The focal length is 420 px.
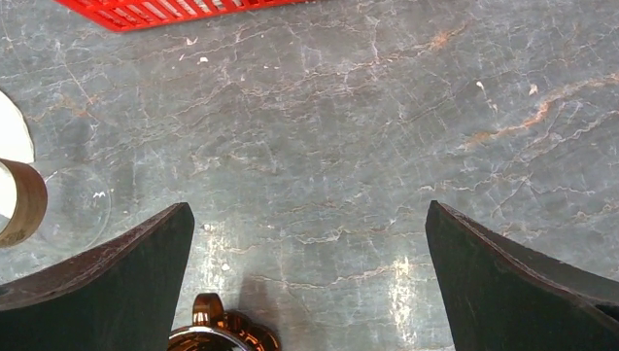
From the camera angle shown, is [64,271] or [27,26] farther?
[27,26]

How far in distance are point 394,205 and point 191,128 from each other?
20.6 cm

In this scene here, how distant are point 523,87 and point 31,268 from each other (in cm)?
49.7

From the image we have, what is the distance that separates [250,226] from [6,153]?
265 mm

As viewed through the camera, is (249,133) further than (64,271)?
Yes

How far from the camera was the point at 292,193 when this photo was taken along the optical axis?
389 millimetres

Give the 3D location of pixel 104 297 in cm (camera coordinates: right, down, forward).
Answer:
(-4.3, 2.5, 8.8)

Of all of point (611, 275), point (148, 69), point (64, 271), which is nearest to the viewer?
point (64, 271)

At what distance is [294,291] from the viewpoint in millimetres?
377

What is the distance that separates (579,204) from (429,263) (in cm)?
14.0

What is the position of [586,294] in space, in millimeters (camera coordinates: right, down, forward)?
(47, 20, 70)

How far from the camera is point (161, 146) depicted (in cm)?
40.9

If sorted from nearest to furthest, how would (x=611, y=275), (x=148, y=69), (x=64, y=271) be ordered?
(x=64, y=271) < (x=611, y=275) < (x=148, y=69)

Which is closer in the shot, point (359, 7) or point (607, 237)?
point (607, 237)

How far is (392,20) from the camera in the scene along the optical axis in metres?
0.40

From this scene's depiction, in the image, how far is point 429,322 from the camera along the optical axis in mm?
361

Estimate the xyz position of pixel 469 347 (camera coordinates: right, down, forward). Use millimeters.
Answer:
(42, 45, 111)

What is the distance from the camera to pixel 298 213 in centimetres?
38.6

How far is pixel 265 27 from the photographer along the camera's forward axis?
413mm

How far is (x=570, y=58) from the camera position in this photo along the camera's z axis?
0.38 m

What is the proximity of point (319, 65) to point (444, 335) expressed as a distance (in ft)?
0.88

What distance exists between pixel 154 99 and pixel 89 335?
368 mm

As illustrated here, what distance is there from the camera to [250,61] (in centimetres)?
41.0
